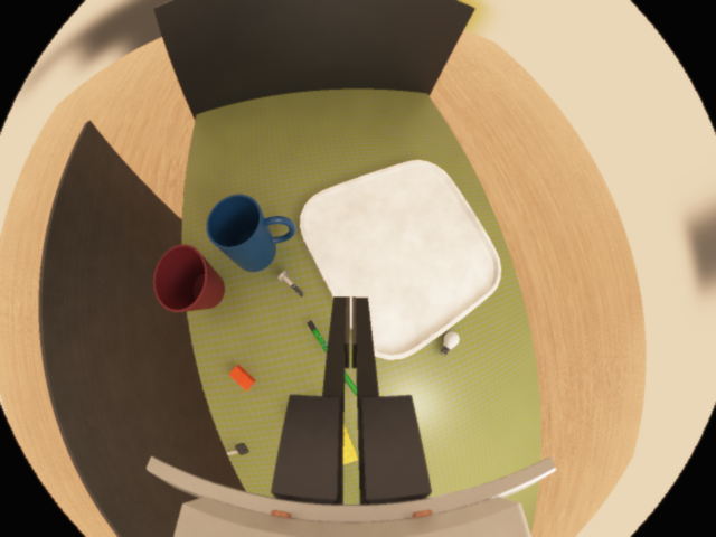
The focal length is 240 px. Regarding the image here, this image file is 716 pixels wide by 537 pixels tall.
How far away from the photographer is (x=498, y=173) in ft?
4.632

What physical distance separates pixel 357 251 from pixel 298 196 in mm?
140

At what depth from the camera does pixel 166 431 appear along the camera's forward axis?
37.9cm

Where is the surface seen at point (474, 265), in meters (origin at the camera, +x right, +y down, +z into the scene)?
(0.219, -0.005, 0.410)

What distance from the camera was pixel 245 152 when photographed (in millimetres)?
390

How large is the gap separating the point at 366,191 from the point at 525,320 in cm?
41.8

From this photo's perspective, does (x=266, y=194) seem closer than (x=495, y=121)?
Yes

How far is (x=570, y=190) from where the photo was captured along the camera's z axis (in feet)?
5.401

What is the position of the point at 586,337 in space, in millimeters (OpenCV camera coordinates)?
(1890, 568, 1252)

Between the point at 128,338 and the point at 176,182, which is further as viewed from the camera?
the point at 176,182

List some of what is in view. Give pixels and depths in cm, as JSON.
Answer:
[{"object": "tray", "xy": [402, 252], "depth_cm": 38.9}, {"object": "bulb", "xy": [449, 342], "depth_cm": 34.7}, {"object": "mug", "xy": [239, 226], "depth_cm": 32.3}, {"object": "cup", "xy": [187, 281], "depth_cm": 29.7}, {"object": "bolt", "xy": [290, 283], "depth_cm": 33.5}, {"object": "pencil", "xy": [323, 346], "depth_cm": 32.7}]

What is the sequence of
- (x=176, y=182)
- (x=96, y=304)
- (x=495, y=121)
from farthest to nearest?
(x=495, y=121) → (x=176, y=182) → (x=96, y=304)

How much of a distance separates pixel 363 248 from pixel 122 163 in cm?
74.1

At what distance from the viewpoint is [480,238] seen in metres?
0.427

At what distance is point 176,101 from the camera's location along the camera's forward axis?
1136mm

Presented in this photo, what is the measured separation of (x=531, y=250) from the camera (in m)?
1.299

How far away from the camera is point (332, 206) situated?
1.272 feet

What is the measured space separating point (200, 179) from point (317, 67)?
35.4 cm
